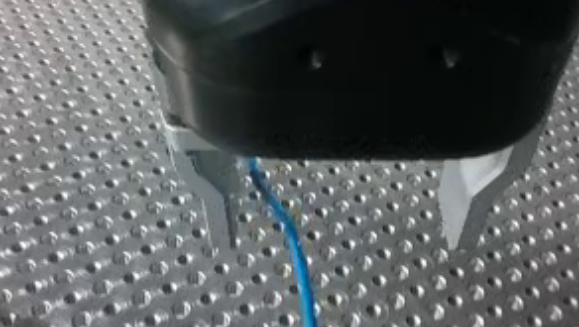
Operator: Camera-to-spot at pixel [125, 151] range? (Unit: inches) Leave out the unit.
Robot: 14.6
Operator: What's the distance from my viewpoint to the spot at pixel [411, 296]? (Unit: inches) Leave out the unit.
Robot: 12.1
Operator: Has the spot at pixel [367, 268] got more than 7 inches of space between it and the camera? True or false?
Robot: true
